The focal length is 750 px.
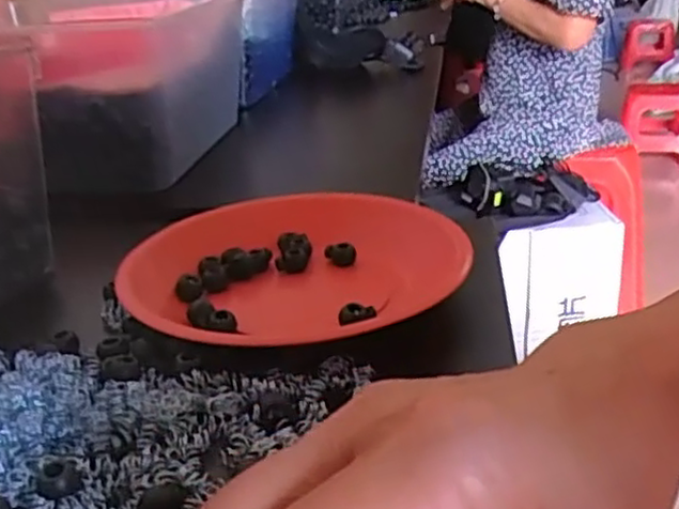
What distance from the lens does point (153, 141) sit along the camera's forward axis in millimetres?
639

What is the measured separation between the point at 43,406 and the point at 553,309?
1.119 meters

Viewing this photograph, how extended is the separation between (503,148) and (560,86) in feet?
0.585

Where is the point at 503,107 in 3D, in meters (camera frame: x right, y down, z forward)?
(0.365, -0.328, 1.666)

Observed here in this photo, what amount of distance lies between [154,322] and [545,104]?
55.39 inches

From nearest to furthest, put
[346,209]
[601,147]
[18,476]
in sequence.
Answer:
[18,476] → [346,209] → [601,147]

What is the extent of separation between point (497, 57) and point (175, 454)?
60.40 inches

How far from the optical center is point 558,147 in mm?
1614

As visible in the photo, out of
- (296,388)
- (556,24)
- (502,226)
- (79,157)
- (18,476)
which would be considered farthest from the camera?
(556,24)

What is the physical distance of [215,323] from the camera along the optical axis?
0.395 m

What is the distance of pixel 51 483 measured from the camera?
274 mm

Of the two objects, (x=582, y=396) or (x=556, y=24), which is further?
(x=556, y=24)

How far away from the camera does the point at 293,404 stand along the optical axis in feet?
1.054

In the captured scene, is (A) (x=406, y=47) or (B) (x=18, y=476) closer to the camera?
(B) (x=18, y=476)

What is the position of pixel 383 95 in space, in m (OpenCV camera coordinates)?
(0.064, -0.233, 1.096)

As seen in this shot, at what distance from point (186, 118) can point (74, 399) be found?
0.436 metres

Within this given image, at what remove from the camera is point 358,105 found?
1076 mm

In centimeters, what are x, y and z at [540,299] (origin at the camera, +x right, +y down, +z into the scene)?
(35.0, 7.9, 129.9)

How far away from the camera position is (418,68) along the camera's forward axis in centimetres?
112.7

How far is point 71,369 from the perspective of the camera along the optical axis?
13.18 inches

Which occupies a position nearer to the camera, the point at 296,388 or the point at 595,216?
the point at 296,388

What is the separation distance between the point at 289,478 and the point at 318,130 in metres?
0.905

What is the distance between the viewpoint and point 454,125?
1946 mm
